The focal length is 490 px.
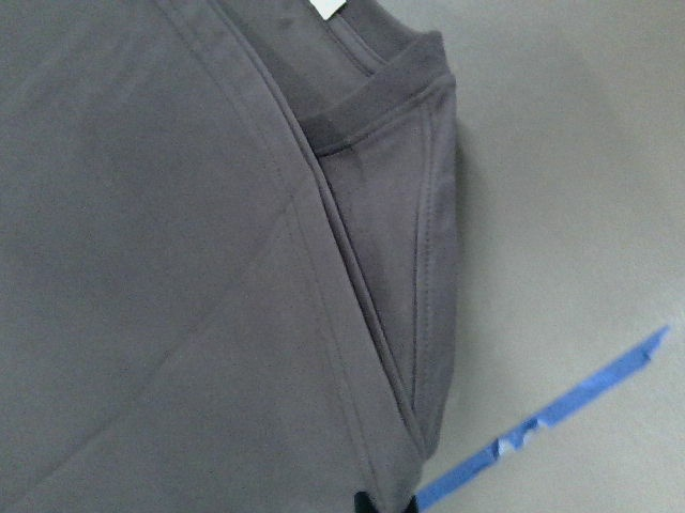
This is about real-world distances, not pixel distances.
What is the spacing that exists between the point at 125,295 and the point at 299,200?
0.376ft

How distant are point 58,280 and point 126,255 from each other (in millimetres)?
45

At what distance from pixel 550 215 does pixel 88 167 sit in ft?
0.801

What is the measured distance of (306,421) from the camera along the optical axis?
224mm

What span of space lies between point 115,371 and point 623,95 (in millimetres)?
286

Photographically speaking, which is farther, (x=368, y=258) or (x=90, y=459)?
(x=90, y=459)

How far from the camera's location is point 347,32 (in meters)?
0.233

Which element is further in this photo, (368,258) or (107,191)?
(107,191)

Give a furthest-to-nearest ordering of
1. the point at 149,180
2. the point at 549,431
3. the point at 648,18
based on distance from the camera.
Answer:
the point at 149,180, the point at 549,431, the point at 648,18

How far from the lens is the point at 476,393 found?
0.243 m

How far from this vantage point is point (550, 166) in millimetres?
225

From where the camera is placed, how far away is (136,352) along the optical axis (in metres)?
0.266

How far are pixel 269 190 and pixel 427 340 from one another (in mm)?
104

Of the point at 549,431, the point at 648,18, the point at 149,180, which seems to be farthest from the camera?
the point at 149,180

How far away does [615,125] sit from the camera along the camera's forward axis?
218 millimetres

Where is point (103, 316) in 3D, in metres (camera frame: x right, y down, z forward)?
(-0.132, 0.034, 0.272)

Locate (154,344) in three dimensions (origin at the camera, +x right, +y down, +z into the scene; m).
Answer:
(-0.101, 0.048, 0.263)

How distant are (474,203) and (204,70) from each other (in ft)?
0.501

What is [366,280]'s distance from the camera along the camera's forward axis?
21.6cm

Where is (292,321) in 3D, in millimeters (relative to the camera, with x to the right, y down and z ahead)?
(-24, 31, 230)

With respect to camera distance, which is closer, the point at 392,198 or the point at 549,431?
the point at 392,198

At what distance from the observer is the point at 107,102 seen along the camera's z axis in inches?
10.76

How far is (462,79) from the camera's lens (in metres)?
0.229
